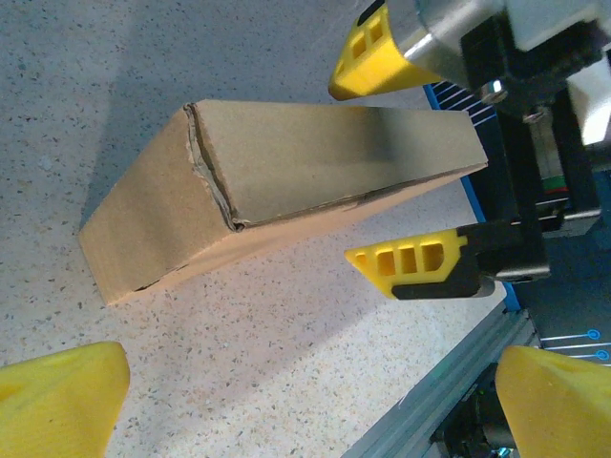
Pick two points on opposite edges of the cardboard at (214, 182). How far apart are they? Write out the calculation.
Real size: about 23.8 cm
Edges: (83, 227), (430, 110)
Apparent size = sqrt((430 - 83)^2 + (227 - 110)^2) = 366 px
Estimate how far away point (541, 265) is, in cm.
11.9
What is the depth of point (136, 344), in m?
0.24
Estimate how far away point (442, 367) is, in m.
0.47
